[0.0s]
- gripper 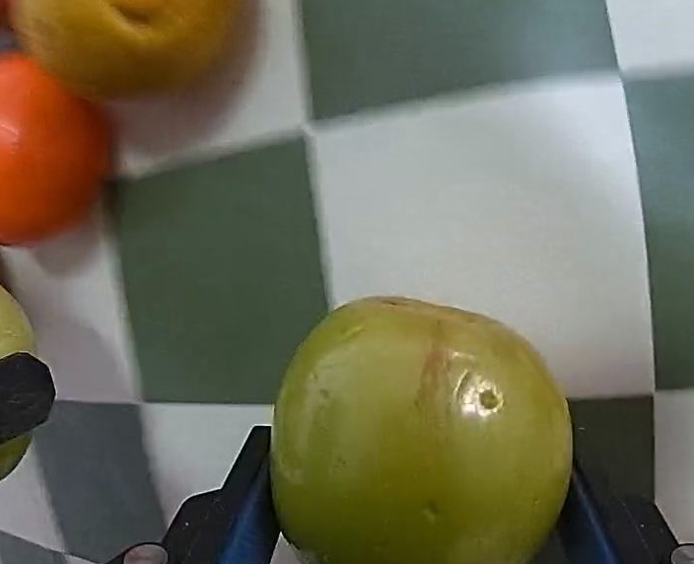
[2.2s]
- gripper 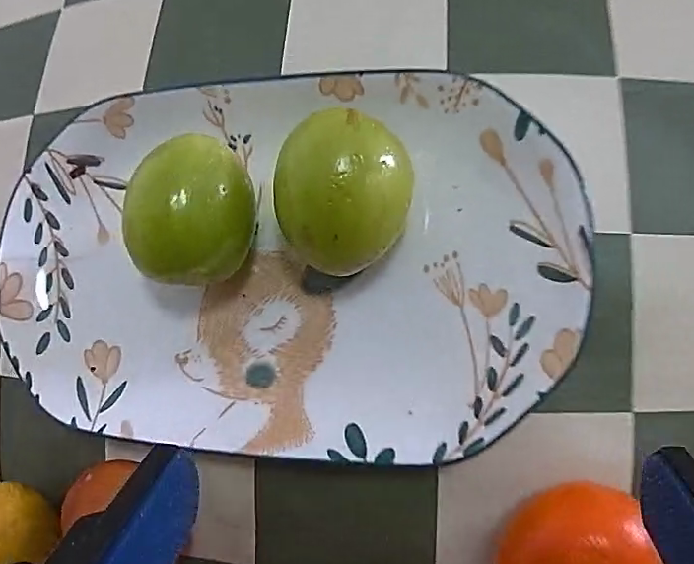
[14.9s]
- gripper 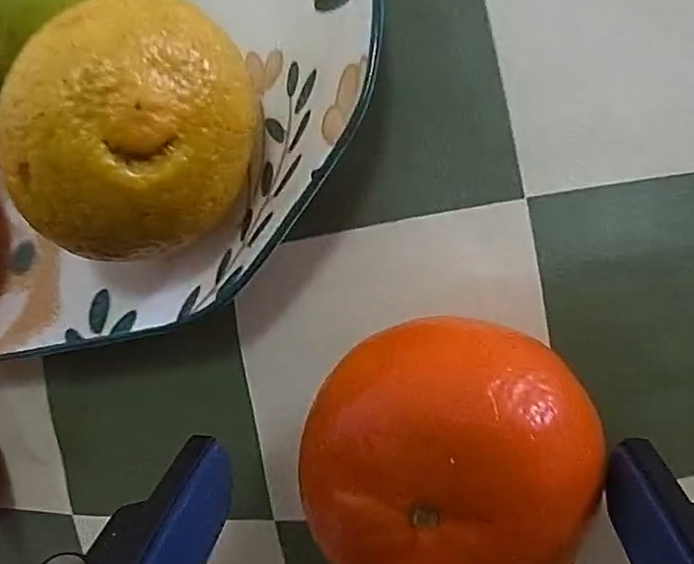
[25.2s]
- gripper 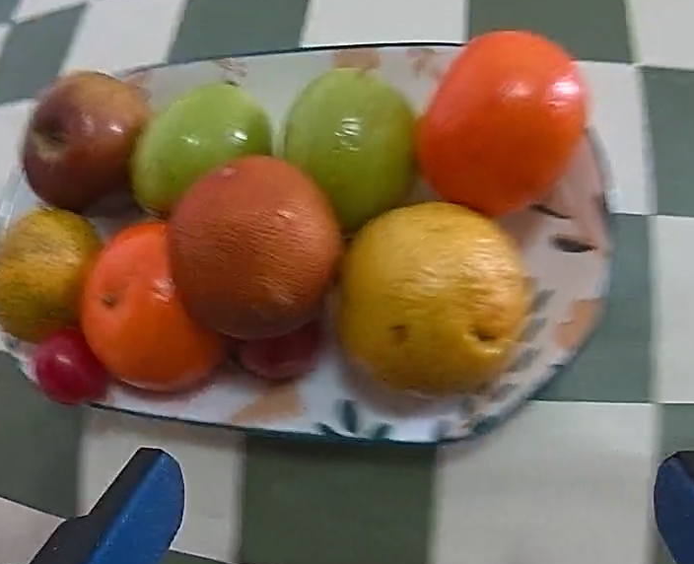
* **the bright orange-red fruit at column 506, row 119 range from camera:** 0.172 m
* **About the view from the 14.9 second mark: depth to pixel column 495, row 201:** 0.143 m
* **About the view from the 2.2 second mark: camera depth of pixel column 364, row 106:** 0.248 m
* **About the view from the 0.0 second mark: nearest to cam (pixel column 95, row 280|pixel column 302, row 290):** Pixel column 302, row 290
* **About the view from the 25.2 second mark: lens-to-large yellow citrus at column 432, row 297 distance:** 0.166 m
